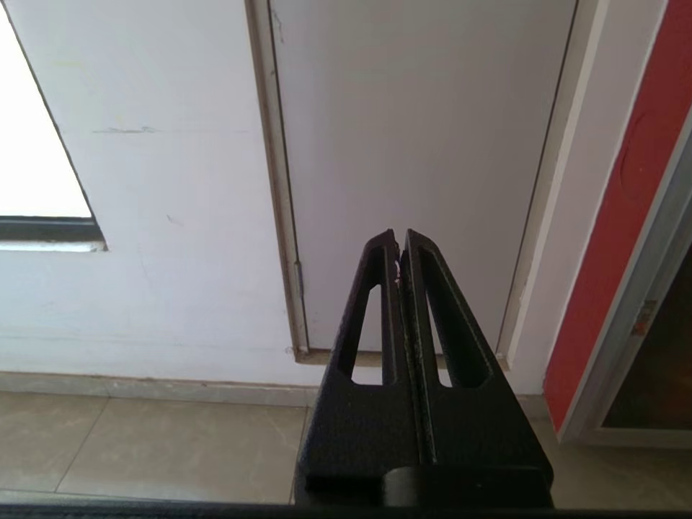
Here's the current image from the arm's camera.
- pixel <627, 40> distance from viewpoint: 29.9 inches
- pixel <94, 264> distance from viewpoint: 46.9 inches
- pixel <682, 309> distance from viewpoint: 32.9 inches
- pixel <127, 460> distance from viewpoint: 51.6 inches
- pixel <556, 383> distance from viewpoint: 44.9 inches
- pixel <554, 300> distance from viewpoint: 43.1 inches
